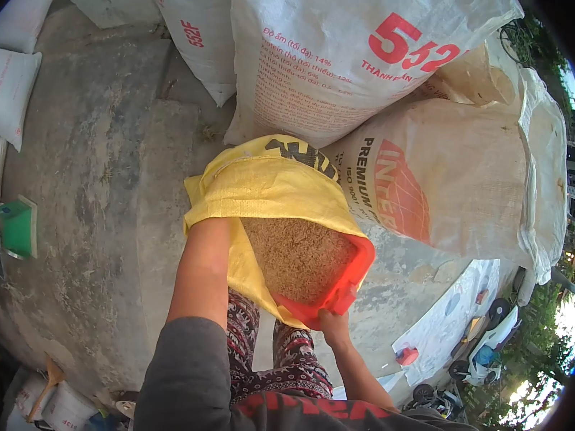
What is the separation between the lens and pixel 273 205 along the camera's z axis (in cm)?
33.8

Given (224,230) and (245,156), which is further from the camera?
(245,156)

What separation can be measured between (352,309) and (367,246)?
1058 mm

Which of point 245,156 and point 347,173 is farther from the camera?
point 347,173

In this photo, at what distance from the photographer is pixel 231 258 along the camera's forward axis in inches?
15.50

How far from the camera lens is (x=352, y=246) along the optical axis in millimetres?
523

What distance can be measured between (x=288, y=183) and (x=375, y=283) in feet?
4.003

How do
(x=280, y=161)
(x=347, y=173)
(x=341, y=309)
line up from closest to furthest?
(x=341, y=309), (x=280, y=161), (x=347, y=173)

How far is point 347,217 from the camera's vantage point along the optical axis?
44.5 cm

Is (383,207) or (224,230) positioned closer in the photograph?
(224,230)

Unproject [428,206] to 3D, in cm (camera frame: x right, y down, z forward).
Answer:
(26.5, -1.8, 35.2)

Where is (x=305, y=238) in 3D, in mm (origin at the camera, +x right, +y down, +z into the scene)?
(42, 54, 511)

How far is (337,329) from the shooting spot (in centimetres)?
37.4

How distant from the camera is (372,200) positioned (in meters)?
0.511

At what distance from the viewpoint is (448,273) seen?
1626 mm

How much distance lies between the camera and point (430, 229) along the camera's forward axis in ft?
1.114

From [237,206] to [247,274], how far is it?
0.138 m

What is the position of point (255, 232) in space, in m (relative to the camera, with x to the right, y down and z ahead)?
(-0.076, 0.041, 0.517)

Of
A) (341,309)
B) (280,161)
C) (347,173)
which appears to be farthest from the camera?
(347,173)

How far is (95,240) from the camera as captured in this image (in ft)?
2.418

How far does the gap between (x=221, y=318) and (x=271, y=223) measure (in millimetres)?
320

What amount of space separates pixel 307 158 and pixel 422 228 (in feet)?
0.973

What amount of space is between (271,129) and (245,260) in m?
0.351
